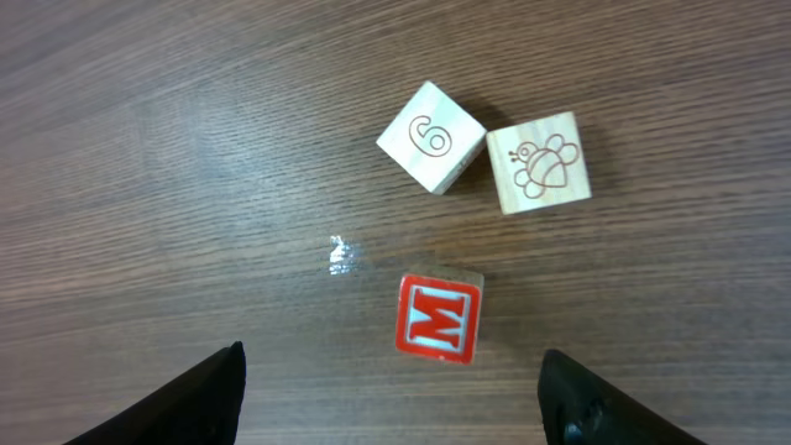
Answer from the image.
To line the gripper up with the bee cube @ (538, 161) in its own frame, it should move 5 centimeters right and 3 centimeters up.
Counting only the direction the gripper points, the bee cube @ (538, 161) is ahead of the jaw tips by 6 centimeters.
